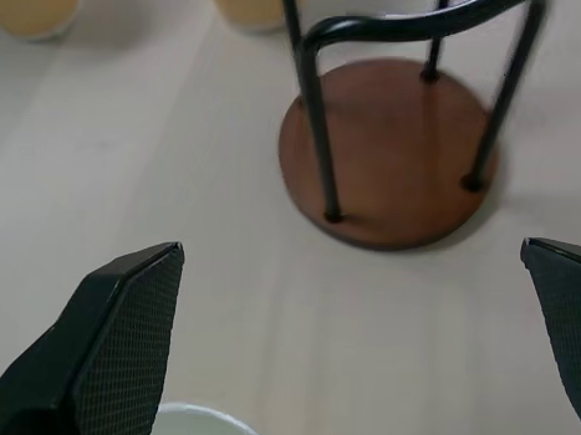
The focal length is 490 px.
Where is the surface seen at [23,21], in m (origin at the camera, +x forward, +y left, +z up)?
(0.287, 0.159, 0.116)

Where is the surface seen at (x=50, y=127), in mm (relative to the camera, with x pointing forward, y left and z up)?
(275, 135, 51)

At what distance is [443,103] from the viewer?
0.246 m

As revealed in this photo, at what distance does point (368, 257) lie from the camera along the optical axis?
8.87 inches

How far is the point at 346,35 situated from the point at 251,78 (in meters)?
0.159

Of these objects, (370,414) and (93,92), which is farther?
(93,92)

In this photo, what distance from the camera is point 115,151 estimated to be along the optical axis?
0.263m

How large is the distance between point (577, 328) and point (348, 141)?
0.172 meters

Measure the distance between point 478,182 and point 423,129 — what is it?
39mm

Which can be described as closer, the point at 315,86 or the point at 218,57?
the point at 315,86

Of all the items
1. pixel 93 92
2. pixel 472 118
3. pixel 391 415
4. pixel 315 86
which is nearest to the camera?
pixel 315 86

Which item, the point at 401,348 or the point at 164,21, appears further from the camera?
the point at 164,21

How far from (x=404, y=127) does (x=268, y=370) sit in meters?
0.133

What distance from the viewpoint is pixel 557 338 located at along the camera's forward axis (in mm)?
90

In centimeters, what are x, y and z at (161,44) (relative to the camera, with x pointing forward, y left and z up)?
(29.1, 7.7, 10.4)

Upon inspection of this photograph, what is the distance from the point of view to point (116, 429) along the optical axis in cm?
6.9

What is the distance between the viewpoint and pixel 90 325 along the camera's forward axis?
0.068 m

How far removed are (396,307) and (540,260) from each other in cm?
12.1

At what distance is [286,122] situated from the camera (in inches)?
10.00

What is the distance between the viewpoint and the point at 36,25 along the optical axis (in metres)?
0.293

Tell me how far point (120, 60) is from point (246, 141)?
0.101 m

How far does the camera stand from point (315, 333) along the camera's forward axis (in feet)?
0.704

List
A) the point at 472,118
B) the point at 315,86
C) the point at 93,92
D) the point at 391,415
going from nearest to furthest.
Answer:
the point at 315,86 < the point at 391,415 < the point at 472,118 < the point at 93,92
